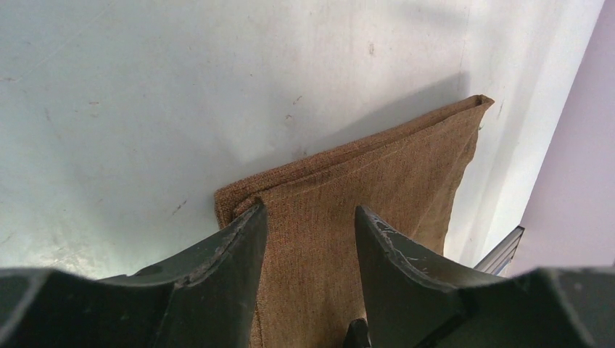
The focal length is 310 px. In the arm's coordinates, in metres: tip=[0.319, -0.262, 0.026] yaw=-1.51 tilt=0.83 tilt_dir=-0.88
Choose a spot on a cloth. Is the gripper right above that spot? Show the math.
Cloth: at (394, 172)
Where the gripper would land: (292, 204)
Gap right in the picture ≈ 0.079 m
Gap up in the picture ≈ -0.005 m, after correcting for the viewing angle (in raw pixels, the point is above the landing spot)
Picture right, in the arm's axes = (cos(yaw), sin(yaw)) = (cos(-1.51), sin(-1.51)) = (0.061, -0.998)
Picture up, in the arm's axes = (-sin(yaw), cos(yaw)) = (0.998, 0.061)
Move = gap right · picture right + gap up · picture up = 0.079 · (0.061, -0.998) + (-0.005) · (0.998, 0.061) = (0.000, -0.079) m
New position = tip + move = (0.319, -0.262) + (0.000, -0.079) = (0.319, -0.341) m
Distance to move = √(0.000² + (-0.079)²) = 0.079 m
Lined up (within 0.02 m)? 0.079 ≥ 0.02, so no
